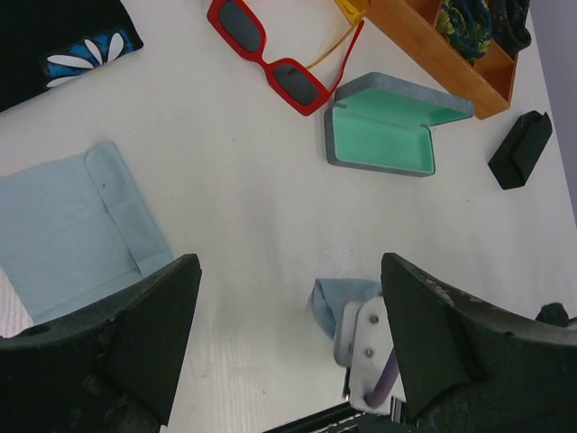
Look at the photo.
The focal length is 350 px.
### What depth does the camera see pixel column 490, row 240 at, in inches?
Depth: 20.2 inches.

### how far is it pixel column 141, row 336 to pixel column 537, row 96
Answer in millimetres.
Just about 808 millimetres.

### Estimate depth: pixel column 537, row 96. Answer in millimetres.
665 millimetres or so.

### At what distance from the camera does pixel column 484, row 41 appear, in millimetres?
Looks like 480 millimetres.

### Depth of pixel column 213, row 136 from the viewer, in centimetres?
32.9 centimetres or so.

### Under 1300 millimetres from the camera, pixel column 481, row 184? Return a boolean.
True

